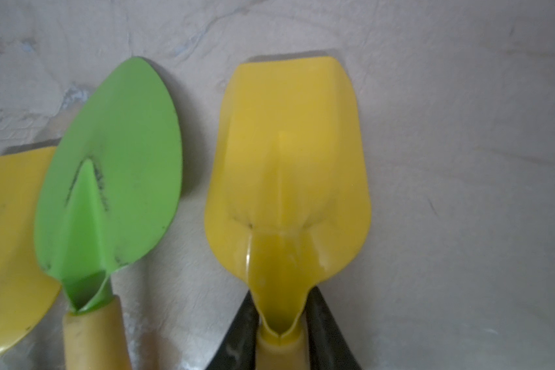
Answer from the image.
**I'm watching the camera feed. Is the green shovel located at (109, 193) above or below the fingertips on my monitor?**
The green shovel located at (109, 193) appears above the fingertips in the image.

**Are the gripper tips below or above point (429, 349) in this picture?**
The gripper tips appear above point (429, 349) in the picture.

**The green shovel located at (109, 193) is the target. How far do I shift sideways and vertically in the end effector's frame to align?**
It's 6.9 centimeters to the left and 4.5 centimeters up in the gripper's frame.

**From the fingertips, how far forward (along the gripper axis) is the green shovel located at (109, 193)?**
Roughly 1.2 centimeters ahead of the tips.

